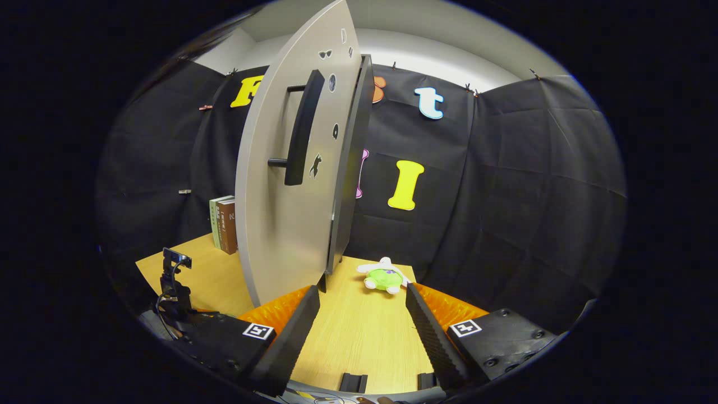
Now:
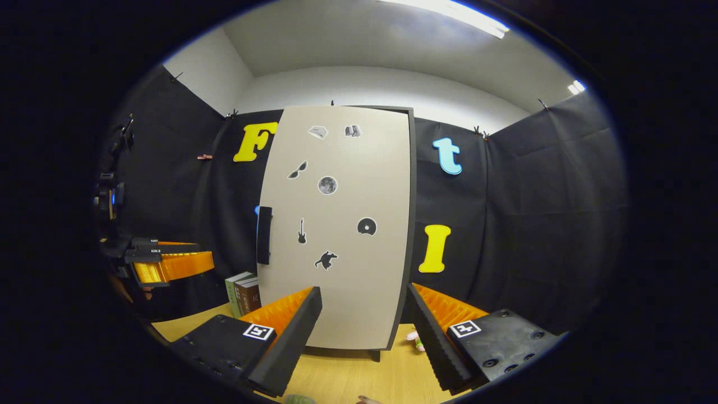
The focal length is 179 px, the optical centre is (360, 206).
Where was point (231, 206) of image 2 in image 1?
[225, 144]
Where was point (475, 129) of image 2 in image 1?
[466, 86]
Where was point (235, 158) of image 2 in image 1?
[232, 104]
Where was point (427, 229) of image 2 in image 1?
[399, 163]
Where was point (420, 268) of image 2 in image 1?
[390, 202]
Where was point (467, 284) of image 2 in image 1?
[440, 230]
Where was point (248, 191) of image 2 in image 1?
[240, 130]
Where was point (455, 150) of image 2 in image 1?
[438, 99]
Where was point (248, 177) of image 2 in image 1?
[241, 118]
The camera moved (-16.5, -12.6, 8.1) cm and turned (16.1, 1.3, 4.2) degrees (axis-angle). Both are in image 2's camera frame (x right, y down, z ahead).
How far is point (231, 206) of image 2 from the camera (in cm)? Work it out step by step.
In image 1: (225, 144)
Lens distortion: too large to triangulate
Depth ≈ 76.7 cm
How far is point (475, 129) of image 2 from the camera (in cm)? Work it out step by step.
In image 1: (466, 86)
Lens distortion: too large to triangulate
Depth ≈ 97.4 cm
